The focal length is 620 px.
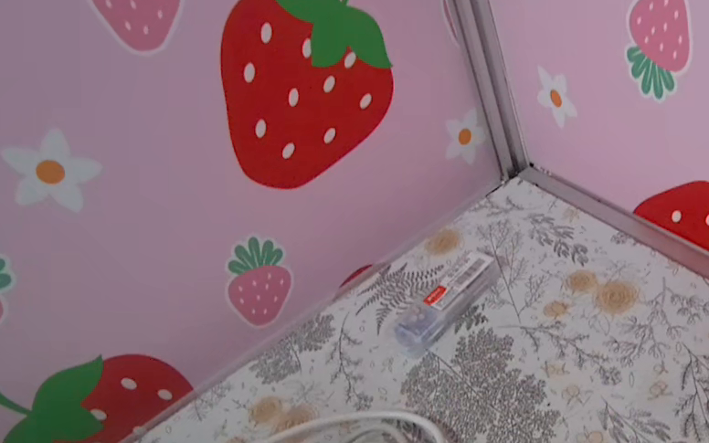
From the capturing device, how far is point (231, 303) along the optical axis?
70.6 centimetres

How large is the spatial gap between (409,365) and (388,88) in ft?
0.953

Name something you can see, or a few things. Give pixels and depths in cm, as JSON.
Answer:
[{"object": "packet", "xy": [445, 299], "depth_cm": 57.7}]

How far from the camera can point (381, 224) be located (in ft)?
2.448

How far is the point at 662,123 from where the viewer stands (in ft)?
1.682

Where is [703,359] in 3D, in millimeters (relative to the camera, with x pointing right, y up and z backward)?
(268, -97, -419)

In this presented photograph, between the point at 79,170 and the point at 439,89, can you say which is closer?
the point at 79,170

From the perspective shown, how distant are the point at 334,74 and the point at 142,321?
29.4cm

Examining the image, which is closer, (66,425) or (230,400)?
(230,400)

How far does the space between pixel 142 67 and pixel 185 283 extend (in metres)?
0.190

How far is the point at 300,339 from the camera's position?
0.648 m

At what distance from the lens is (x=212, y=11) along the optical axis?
2.015ft

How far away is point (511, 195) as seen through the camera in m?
0.694

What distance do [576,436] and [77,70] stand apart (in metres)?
0.476

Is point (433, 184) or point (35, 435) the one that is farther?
point (433, 184)

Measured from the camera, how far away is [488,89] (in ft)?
2.365

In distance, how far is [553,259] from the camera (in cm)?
58.2

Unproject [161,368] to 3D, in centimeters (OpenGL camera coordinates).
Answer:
(-18.5, -14.5, -69.8)
